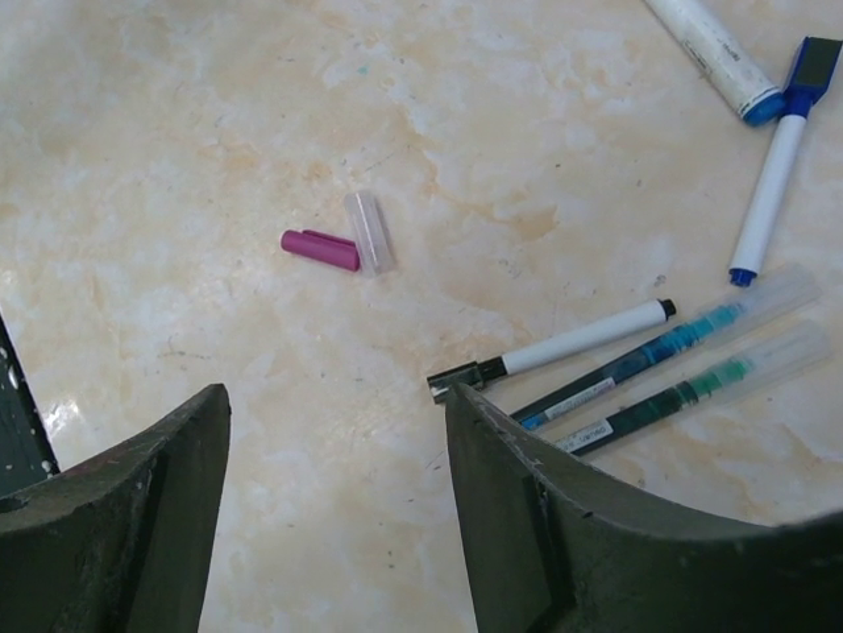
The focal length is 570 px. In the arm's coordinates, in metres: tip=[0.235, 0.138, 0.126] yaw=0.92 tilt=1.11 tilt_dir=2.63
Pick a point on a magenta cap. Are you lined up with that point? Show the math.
Magenta cap: pixel (312, 244)
Spot straight below the gripper: (414, 421)
Offset right in the image ≈ -0.046 m
Offset up in the image ≈ 0.085 m
Image right, in the arm's axes = (cos(yaw), sin(yaw)) = (cos(0.92), sin(0.92)) = (0.606, 0.796)
Image up, in the arm's axes = (-sin(yaw), cos(yaw)) = (-0.796, 0.606)
Move = offset right × image right + offset up × image up = -0.046 × (0.606, 0.796) + 0.085 × (-0.796, 0.606) = (-0.096, 0.015) m
New position = tip + move = (0.235, 0.138) + (-0.096, 0.015) = (0.139, 0.153) m
Length of the move = √((-0.096)² + 0.015²) = 0.097 m
Lined up (within 0.02 m)? 0.097 ≥ 0.02, so no
